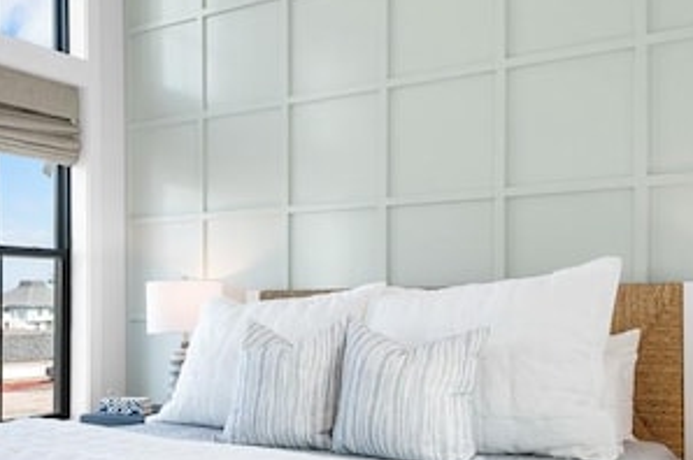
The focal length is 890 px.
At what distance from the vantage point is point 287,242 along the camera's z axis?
12.2ft

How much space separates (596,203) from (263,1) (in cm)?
166

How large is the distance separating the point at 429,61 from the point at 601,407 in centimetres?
150

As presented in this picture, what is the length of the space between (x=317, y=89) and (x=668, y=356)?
1688 mm

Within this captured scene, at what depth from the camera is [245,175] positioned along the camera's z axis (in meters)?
3.85

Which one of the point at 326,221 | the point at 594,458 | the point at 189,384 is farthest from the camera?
the point at 326,221

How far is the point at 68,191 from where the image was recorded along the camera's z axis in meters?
4.04

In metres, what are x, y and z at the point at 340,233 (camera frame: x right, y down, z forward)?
(-0.03, 0.02, 3.60)

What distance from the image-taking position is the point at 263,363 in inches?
100

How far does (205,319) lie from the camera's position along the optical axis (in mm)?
3085

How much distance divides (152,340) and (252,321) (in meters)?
1.38

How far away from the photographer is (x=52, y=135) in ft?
12.6

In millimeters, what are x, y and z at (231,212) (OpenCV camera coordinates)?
(-508, -75, 3871)

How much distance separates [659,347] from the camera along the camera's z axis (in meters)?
2.90

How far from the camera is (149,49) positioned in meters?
4.18

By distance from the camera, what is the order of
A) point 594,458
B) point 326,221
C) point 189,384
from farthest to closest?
point 326,221 → point 189,384 → point 594,458

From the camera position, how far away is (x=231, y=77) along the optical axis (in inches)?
154

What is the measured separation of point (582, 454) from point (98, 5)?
2.97 metres

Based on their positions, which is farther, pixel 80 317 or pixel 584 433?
pixel 80 317

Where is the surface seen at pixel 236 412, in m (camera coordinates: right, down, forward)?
(-0.32, 0.53, 2.53)

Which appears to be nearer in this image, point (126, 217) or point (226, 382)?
point (226, 382)

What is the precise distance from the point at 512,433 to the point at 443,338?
337 mm

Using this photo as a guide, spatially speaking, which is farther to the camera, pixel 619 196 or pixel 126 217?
pixel 126 217
